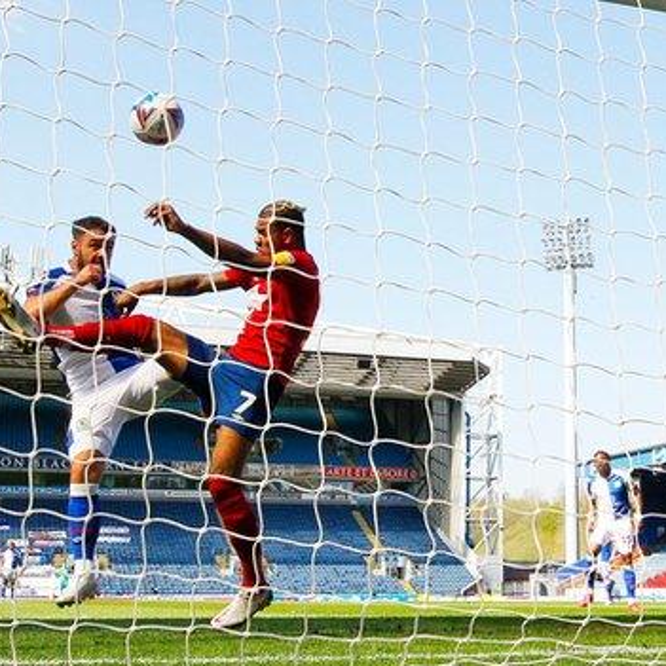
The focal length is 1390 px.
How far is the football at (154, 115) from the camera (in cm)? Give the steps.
Endpoints: (130, 119), (184, 119)
Physical span ≈ 17.9 cm
Apparent span = 184 - 130 = 54 px
Distance from the camera = focal length * physical span / apparent span = 1390 * 17.9 / 54 = 460.8 cm
